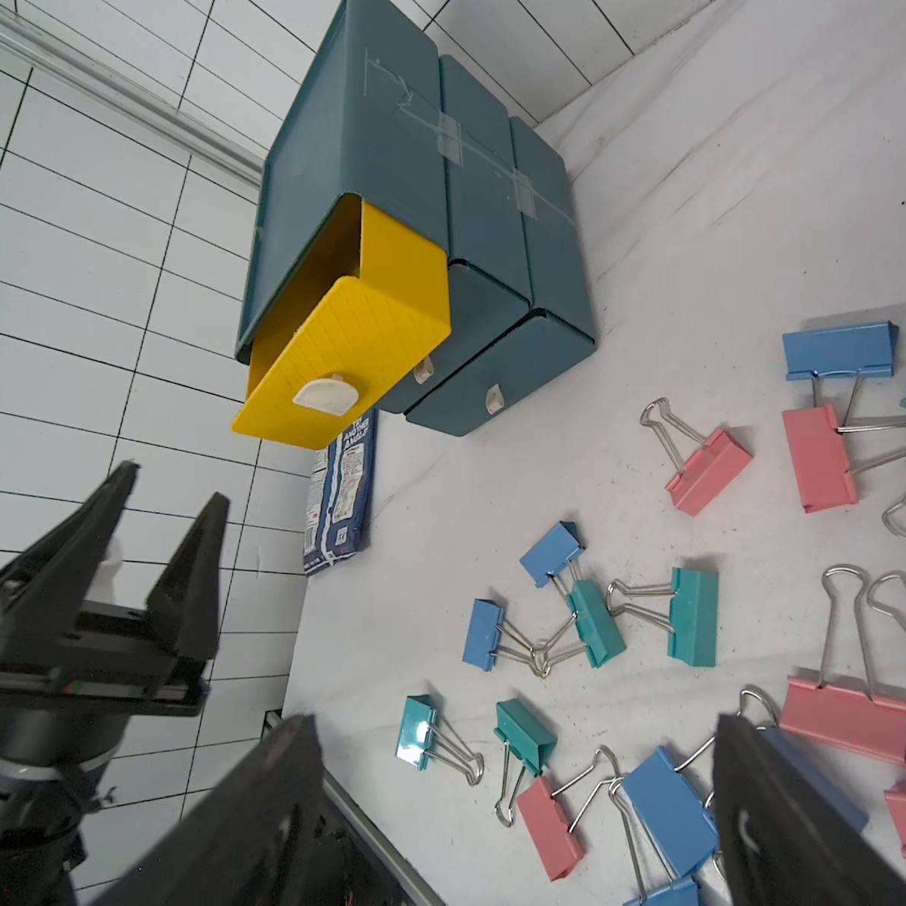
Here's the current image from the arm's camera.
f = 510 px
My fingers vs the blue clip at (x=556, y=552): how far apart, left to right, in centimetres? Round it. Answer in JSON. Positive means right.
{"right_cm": 3}
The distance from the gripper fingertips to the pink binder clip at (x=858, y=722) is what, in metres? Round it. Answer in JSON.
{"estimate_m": 0.22}
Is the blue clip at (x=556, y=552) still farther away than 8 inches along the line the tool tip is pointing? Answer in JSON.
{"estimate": true}
